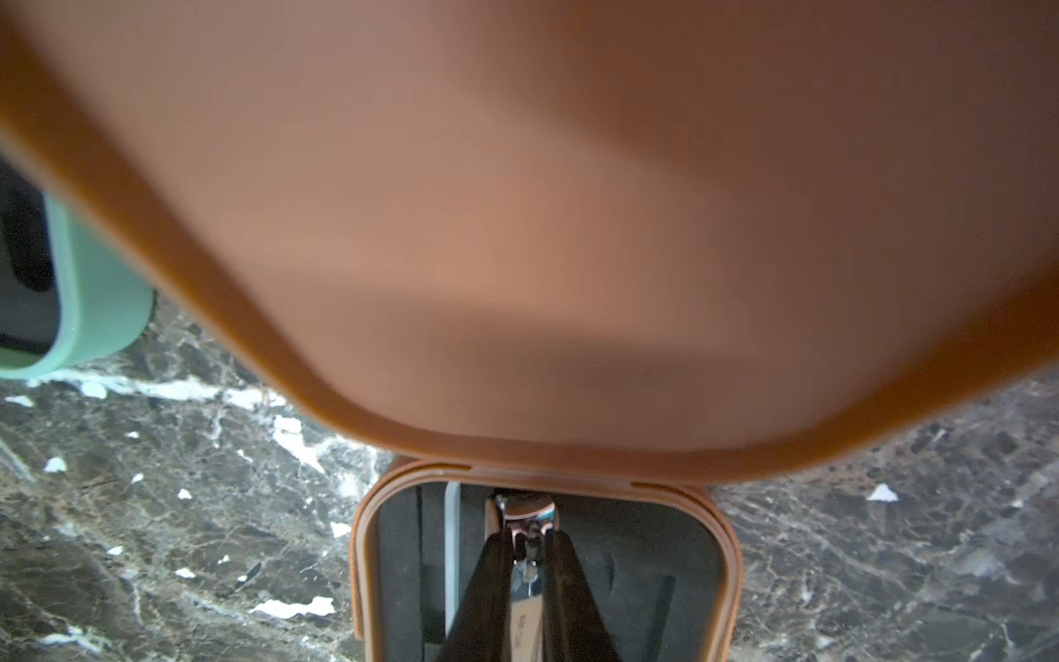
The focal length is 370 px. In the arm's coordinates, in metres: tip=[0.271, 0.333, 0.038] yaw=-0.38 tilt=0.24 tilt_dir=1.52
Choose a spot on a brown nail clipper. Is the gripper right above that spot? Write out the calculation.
Brown nail clipper: pixel (530, 573)
Going straight down, the gripper lands at: (530, 518)
Gap right in the picture ≈ 0.001 m
Gap up in the picture ≈ -0.016 m
Picture right, in the arm's axes = (cos(yaw), sin(yaw)) = (cos(-0.38), sin(-0.38)) = (0.929, -0.371)
Picture up, in the arm's axes = (-sin(yaw), cos(yaw)) = (0.371, 0.929)
Move = gap right × picture right + gap up × picture up = 0.001 × (0.929, -0.371) + (-0.016) × (0.371, 0.929) = (-0.005, -0.015) m
New position = tip + move = (0.271, 0.333) + (-0.005, -0.015) = (0.266, 0.318) m
Length of the move = √((-0.005)² + (-0.015)²) = 0.016 m
Lined up (within 0.02 m)? 0.016 < 0.02, so yes
